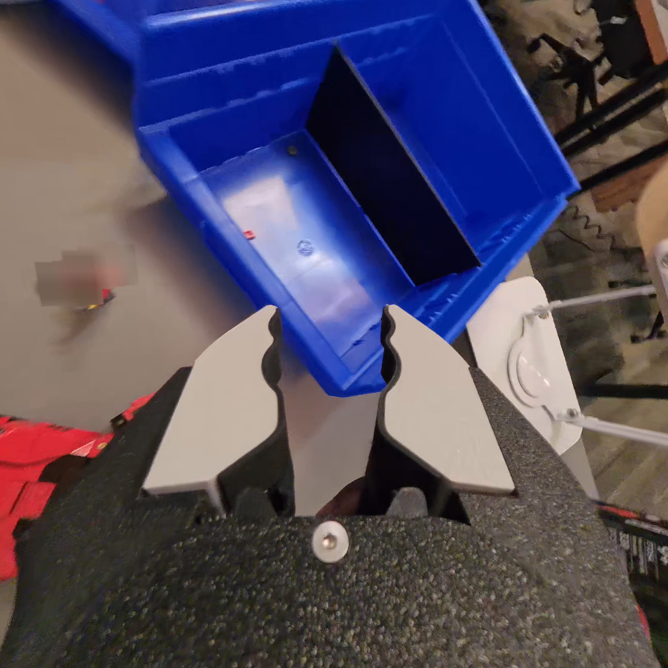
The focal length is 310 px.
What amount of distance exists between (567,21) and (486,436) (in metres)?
3.53

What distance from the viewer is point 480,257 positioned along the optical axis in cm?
26.4

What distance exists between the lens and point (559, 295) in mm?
1669

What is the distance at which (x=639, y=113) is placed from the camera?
1.23 metres

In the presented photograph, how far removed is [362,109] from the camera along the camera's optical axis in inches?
9.20

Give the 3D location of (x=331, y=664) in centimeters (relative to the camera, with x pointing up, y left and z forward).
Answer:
(-4.1, 0.0, 3.9)

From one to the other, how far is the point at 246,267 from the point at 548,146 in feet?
0.99

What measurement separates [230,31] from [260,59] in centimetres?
2.9

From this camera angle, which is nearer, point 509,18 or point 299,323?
point 299,323

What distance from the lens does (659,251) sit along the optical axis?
8.93 inches

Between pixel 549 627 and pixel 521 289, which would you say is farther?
pixel 521 289

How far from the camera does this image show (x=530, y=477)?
0.209ft

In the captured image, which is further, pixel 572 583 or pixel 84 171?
pixel 84 171

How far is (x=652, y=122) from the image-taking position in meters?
2.66

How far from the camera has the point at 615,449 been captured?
1702 millimetres

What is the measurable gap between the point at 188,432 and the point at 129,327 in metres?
0.17

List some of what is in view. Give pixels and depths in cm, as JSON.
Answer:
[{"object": "blue bin", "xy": [516, 130], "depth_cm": 28.8}, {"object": "grey table", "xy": [49, 169], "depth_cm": 19.7}, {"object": "black divider", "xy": [386, 185], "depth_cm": 26.3}]

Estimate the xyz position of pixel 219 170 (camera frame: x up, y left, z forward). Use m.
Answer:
(0.130, 0.091, 0.243)
